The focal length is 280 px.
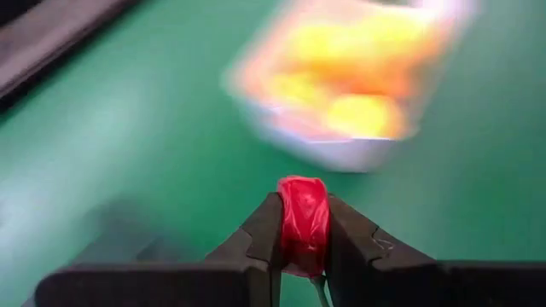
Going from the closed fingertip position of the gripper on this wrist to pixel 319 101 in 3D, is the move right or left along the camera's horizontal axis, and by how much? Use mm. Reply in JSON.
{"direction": "right", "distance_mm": 30}

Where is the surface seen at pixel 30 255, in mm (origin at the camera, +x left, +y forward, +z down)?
(240, 268, 97)

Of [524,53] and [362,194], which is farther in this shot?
[524,53]

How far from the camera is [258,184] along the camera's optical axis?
0.275 m

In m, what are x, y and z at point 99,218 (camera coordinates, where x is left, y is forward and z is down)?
(0.179, 0.278, 0.064)

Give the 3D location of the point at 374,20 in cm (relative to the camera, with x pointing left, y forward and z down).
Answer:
(-10.6, 29.4, -14.6)

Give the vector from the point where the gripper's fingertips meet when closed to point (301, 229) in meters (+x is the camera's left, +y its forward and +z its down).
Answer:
(0.002, -0.026, 0.003)

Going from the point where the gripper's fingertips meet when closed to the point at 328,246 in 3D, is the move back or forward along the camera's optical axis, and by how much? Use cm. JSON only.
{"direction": "back", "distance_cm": 2.5}

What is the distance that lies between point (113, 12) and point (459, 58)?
1.612 ft

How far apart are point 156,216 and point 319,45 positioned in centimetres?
23.7

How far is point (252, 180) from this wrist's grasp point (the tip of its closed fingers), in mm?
171

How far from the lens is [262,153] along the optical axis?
0.290 metres

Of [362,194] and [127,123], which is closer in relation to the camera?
[362,194]

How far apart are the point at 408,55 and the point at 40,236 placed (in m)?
0.406

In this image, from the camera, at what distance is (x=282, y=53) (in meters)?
0.285

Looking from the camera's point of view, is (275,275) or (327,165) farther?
(327,165)

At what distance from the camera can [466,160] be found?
0.264 metres

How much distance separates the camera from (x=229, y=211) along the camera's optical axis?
0.265 meters

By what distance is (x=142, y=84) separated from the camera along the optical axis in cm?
35.6

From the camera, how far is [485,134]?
0.274m

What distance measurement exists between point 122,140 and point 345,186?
0.255 metres

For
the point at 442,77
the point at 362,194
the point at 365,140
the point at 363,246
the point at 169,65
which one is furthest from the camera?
the point at 169,65

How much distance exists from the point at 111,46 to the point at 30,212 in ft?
0.803

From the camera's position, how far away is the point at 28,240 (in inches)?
10.86

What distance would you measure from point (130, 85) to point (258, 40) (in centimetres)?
17.8

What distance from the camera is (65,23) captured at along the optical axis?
41.6cm

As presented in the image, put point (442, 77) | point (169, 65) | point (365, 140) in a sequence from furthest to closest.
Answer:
point (169, 65) → point (442, 77) → point (365, 140)
